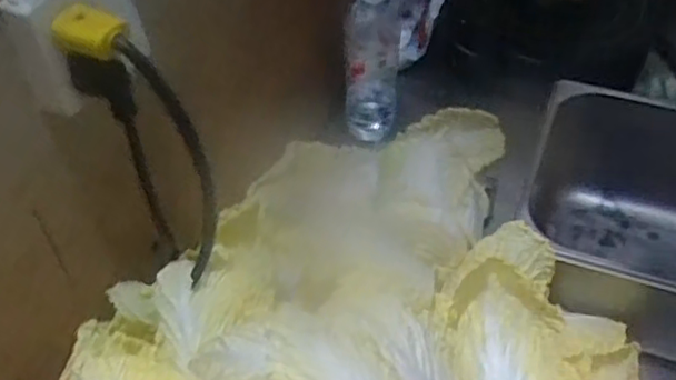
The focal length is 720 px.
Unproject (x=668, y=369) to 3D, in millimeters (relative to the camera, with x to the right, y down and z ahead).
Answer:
(334, 181, 726)

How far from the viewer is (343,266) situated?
2.229 ft

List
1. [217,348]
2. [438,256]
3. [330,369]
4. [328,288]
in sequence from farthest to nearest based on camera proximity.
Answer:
[438,256], [328,288], [217,348], [330,369]

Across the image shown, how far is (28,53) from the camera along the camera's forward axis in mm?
492

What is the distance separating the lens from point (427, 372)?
57.1 cm

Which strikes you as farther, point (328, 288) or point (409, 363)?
point (328, 288)

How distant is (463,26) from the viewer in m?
0.991

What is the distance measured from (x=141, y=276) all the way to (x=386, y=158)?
12.32 inches

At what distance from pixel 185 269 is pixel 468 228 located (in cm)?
31.9

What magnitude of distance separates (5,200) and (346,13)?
1.470ft

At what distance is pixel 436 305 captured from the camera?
705 mm

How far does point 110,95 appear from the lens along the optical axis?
1.723 feet

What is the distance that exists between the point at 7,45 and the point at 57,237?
177 millimetres

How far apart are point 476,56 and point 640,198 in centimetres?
29.4

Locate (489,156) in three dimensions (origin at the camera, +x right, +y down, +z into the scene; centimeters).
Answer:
(19.8, -4.4, 93.5)

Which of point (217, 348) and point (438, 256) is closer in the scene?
point (217, 348)

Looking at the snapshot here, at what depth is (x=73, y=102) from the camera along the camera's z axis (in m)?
0.519

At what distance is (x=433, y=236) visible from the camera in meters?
0.773

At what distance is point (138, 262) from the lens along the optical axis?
68.8 cm

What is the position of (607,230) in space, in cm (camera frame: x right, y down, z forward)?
(32.2, 4.8, 85.4)

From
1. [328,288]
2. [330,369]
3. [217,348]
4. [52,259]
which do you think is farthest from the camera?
[328,288]

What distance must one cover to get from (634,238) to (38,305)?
0.654 metres

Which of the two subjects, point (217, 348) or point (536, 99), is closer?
point (217, 348)
